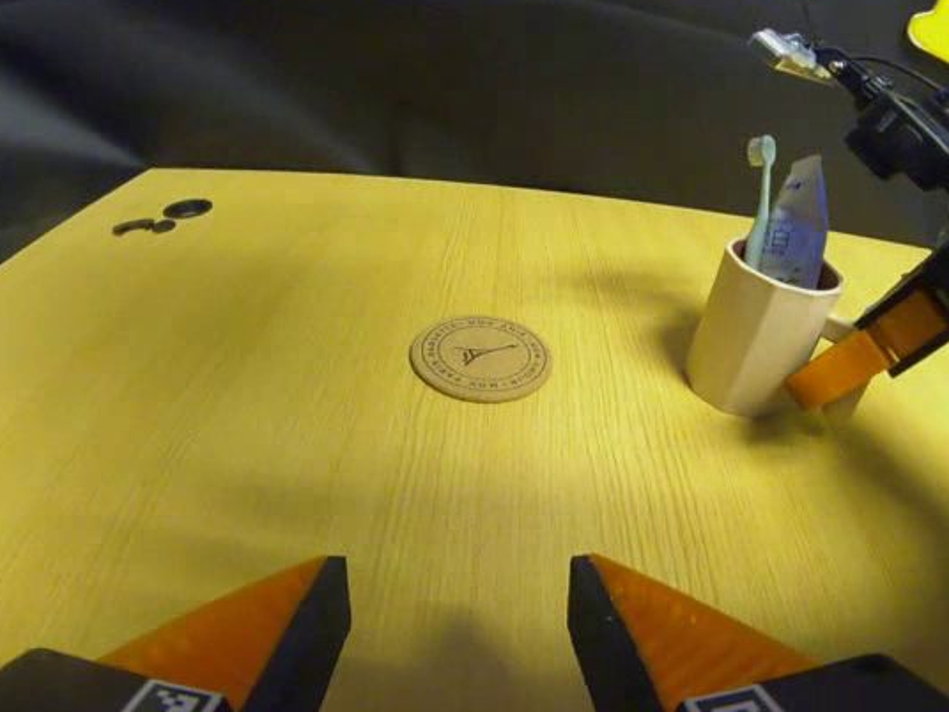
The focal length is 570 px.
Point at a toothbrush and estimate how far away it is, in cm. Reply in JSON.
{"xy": [756, 252], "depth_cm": 32.4}
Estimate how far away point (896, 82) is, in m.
0.466
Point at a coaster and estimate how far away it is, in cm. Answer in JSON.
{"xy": [480, 358], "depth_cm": 36.7}
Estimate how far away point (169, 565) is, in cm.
21.2
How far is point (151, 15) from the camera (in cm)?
46.5
